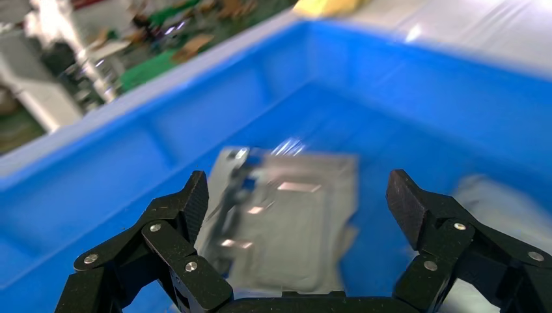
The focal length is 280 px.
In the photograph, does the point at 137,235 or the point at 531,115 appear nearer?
the point at 137,235

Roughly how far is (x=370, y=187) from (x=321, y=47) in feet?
0.533

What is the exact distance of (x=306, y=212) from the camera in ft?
0.711

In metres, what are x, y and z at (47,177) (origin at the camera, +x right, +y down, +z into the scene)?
(-0.168, 0.013, 0.205)

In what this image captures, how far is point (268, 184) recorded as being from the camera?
23.8 cm

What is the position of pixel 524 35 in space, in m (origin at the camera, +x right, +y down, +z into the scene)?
(0.268, -0.134, 0.304)

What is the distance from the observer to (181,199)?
0.412 feet

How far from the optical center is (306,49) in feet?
1.017

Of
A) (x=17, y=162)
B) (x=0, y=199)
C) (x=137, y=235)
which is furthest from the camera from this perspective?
(x=17, y=162)

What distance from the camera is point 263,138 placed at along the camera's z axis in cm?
28.4

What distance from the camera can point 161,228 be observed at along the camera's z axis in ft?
0.347

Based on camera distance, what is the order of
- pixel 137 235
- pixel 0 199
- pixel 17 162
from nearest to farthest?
pixel 137 235, pixel 0 199, pixel 17 162

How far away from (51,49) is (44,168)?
7.729 feet

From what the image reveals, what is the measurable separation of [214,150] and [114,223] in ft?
0.358

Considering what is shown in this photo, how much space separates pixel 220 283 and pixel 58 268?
0.218 metres

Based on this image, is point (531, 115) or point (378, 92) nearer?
point (531, 115)

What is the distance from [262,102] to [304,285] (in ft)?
0.620

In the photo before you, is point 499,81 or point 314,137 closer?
point 499,81

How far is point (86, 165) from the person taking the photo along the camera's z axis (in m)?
0.218

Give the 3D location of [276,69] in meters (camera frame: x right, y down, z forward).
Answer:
(0.000, -0.094, 0.294)

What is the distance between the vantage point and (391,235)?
0.199 meters

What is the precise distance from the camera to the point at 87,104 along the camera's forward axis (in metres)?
2.169

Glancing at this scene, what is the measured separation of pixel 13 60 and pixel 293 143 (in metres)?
2.398
